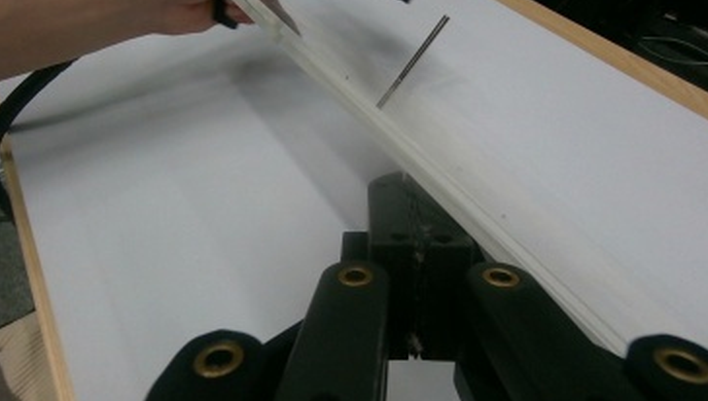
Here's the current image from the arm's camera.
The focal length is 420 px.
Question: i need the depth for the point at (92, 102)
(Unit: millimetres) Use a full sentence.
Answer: Looking through the camera, the point at (92, 102) is about 336 millimetres away.

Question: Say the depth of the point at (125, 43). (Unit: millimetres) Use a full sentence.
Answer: Measured from the camera, the point at (125, 43) is 392 millimetres away.

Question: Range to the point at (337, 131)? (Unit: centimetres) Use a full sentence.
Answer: From where the picture was taken, the point at (337, 131) is about 33.1 centimetres away.

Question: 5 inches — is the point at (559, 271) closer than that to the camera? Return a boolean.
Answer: False

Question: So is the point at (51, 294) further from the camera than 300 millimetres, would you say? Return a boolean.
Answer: False

